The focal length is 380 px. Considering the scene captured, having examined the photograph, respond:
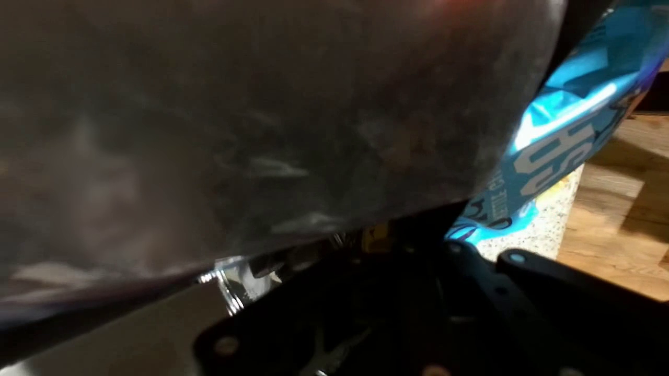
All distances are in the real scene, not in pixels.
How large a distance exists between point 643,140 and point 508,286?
153.8 cm

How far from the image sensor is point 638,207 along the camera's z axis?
1327 millimetres

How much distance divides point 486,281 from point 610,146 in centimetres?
147.6

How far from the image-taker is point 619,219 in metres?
1.338

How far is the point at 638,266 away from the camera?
1375mm

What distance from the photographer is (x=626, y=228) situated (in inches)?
52.96

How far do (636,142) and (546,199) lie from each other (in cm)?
117.9

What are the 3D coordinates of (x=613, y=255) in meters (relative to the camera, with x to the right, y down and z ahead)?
(0.984, 0.237, 1.368)

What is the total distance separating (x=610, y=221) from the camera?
134.1cm

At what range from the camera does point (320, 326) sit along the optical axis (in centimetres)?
10.6

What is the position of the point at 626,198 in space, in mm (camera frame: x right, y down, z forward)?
(995, 33, 1321)

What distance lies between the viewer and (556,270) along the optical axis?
0.372 feet

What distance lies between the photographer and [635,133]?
127.2 cm

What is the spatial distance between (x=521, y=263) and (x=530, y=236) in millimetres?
347

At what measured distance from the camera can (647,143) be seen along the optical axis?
127.9 centimetres

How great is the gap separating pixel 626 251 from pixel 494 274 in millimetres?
1609

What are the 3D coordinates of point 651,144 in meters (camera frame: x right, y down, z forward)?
(1.047, -0.148, 1.280)

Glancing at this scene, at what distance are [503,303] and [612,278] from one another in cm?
163.6
